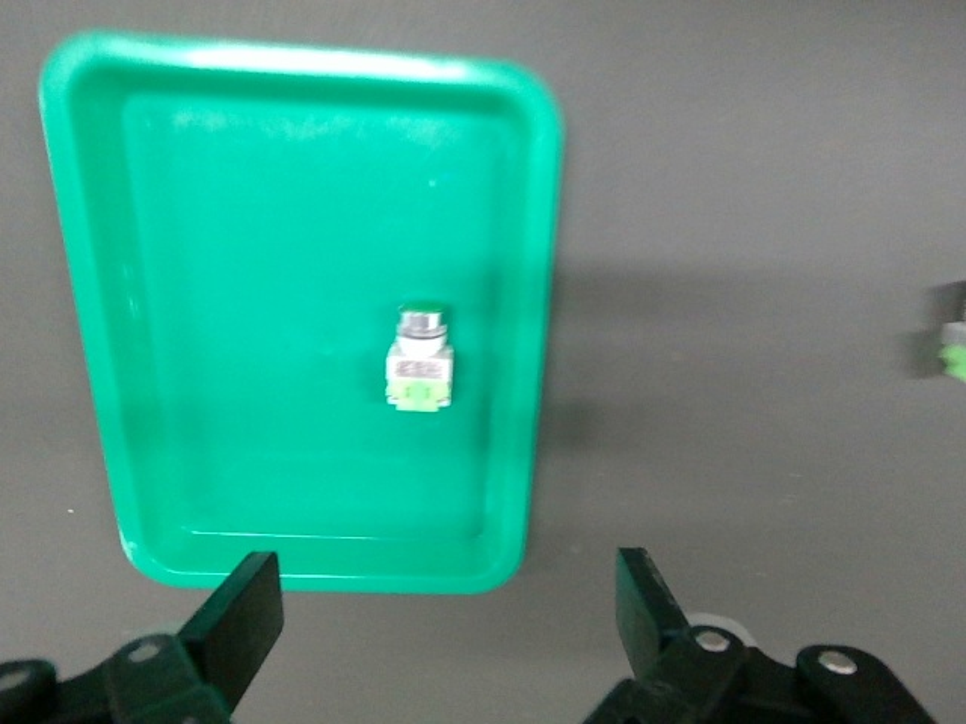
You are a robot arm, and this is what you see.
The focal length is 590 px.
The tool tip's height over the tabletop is 22.1 cm.
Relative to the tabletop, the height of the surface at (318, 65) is 2.3 cm.
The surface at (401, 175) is 0.0 cm above the tabletop.
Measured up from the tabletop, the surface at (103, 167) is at 1.5 cm.
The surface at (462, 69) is 2.5 cm above the tabletop.
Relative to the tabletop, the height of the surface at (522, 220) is 2.2 cm.
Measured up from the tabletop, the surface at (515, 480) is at 2.9 cm.
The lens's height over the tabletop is 35.4 cm.
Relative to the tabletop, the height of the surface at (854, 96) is 0.0 cm.
